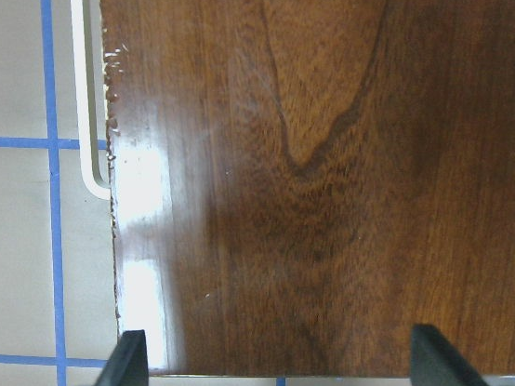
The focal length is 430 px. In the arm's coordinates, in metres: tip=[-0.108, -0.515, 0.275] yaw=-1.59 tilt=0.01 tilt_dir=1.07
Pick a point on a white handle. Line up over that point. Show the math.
White handle: pixel (94, 180)
Where the gripper would land: (267, 273)
Offset right in the picture ~ -0.110 m
Offset up in the picture ~ 0.047 m
Picture right, in the arm's axes = (cos(yaw), sin(yaw)) = (cos(-1.59), sin(-1.59)) = (-0.019, -1.000)
Picture up, in the arm's axes = (-sin(yaw), cos(yaw)) = (1.000, -0.019)
Move = offset right * picture right + offset up * picture up = -0.110 * (-0.019, -1.000) + 0.047 * (1.000, -0.019) = (0.049, 0.109) m
Goal = tip + move = (-0.108, -0.515) + (0.049, 0.109) = (-0.059, -0.406) m
Distance to move = sqrt(0.049**2 + 0.109**2) = 0.120 m
Lined up before moving (within 0.02 m)? 0.120 >= 0.02, so no
